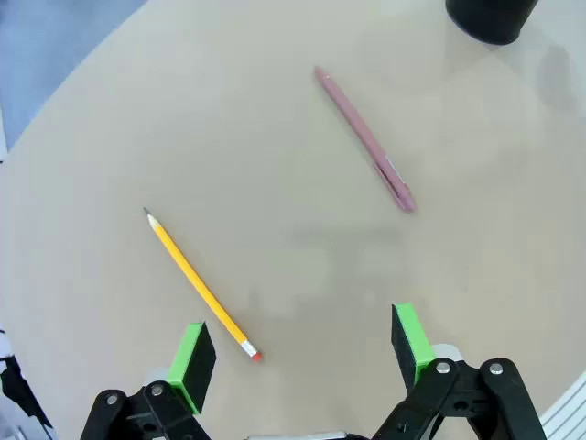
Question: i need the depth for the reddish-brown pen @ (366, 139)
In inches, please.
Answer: 9.9 inches

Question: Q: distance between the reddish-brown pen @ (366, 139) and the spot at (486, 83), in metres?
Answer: 0.127 metres

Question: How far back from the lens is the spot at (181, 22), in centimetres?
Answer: 29.6 centimetres

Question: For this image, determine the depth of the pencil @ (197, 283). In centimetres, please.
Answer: 25.6 centimetres

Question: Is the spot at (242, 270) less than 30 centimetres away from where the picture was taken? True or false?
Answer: True

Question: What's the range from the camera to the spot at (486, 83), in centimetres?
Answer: 23.9 centimetres

